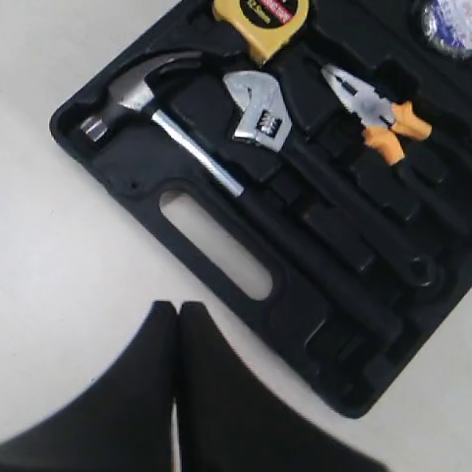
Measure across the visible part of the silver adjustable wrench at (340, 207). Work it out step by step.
True size ≈ 18.6 cm
Opposite edges: (226, 75), (408, 285)
Size in pixels = √((408 - 226)² + (285 - 75)²) = 278 px
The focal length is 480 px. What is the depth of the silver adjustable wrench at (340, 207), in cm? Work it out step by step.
Distance = focal length × true size / size in pixels = 480 × 18.6 / 278 = 32.1 cm
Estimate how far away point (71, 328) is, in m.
0.32
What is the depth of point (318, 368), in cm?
30.8
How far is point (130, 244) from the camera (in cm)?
33.2
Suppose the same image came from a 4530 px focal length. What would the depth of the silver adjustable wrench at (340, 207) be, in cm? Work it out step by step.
Distance = focal length × true size / size in pixels = 4530 × 18.6 / 278 = 303.1 cm
